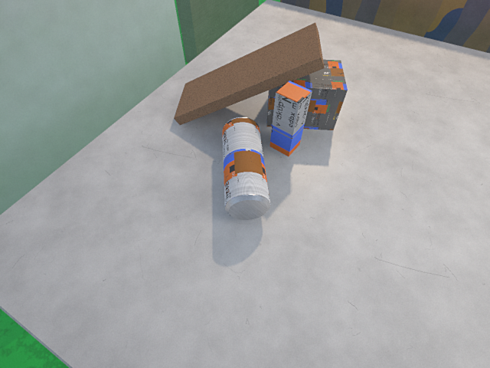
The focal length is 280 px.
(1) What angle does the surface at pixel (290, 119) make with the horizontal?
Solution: 90 degrees
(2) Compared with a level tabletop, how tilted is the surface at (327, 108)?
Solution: 90 degrees
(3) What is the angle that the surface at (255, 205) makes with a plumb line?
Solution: 0 degrees
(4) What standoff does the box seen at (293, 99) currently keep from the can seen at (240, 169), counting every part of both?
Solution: 1.6 cm
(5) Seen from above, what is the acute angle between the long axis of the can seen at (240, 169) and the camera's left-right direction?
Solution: 86 degrees
